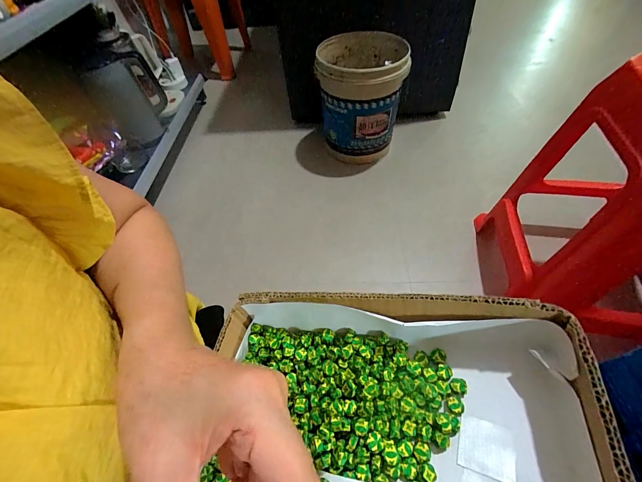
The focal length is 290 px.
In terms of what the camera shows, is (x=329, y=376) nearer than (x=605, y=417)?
No

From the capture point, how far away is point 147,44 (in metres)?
1.129

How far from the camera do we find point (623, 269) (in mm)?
486

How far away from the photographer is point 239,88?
1.339m

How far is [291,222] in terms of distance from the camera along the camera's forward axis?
3.185ft

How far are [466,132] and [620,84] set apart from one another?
599 millimetres

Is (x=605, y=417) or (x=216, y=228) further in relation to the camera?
(x=216, y=228)

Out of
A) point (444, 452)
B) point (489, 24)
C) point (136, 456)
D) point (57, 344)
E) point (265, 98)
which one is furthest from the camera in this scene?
point (265, 98)

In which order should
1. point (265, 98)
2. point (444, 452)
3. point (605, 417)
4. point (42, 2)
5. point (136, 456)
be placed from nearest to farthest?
point (136, 456)
point (605, 417)
point (444, 452)
point (42, 2)
point (265, 98)

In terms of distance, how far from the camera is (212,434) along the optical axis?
12.2 centimetres

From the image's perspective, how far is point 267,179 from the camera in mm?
1073

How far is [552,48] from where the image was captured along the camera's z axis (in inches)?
51.06

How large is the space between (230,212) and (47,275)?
0.891 metres

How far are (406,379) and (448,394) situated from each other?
35 mm

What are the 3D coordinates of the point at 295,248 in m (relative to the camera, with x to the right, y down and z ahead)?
(-0.085, 0.023, 0.961)

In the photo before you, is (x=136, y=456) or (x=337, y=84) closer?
(x=136, y=456)

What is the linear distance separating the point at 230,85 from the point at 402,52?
2.811 ft

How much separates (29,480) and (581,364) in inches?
11.58

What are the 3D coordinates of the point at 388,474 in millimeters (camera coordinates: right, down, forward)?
(49, 170, 213)

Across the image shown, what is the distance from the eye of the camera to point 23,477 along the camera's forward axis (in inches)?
4.73

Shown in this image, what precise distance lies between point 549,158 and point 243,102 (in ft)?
4.033

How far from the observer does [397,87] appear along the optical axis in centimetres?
79.8

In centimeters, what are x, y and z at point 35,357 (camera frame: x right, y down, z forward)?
(-13.1, 5.3, 13.3)
